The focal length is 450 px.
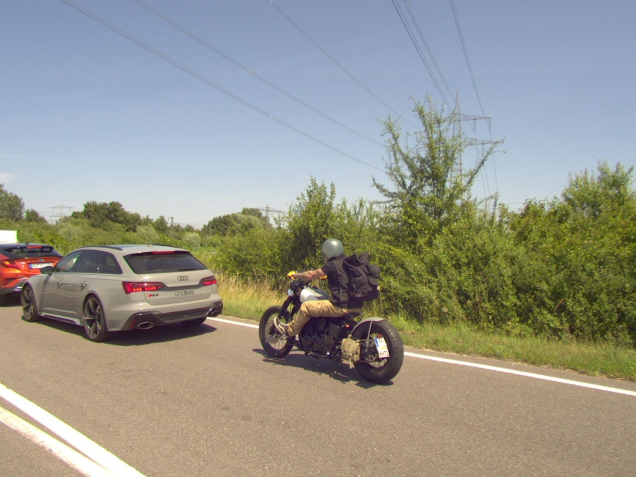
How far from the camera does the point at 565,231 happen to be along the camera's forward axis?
7789mm

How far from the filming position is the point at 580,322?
7.09 metres

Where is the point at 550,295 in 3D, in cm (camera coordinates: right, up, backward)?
(371, -89, -731)

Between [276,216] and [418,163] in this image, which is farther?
[276,216]

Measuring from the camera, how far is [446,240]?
9083mm

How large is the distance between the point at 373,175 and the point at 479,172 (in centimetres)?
253

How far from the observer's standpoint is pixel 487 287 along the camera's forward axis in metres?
7.88

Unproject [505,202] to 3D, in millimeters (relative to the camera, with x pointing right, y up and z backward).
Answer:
(3796, 699, -9266)

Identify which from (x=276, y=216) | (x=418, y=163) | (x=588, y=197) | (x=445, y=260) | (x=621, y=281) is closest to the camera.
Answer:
(x=621, y=281)

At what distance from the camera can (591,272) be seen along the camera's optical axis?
7209 mm

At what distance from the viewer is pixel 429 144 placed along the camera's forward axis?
1007 cm

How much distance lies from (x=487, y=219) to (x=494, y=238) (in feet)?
1.65

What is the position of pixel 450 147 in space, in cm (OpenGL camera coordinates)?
(280, 186, -962)

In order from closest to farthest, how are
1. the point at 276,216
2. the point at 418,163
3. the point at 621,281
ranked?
1. the point at 621,281
2. the point at 418,163
3. the point at 276,216

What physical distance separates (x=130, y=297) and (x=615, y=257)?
24.5 feet

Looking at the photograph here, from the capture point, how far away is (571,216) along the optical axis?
8.93 metres

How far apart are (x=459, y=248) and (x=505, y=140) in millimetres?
2172

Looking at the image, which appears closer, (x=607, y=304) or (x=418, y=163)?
(x=607, y=304)

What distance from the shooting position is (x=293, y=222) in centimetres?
1997

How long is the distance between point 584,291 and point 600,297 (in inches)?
8.5

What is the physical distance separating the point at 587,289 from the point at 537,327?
919mm

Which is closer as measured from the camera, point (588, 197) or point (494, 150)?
point (494, 150)

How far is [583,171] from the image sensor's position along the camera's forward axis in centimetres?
1344
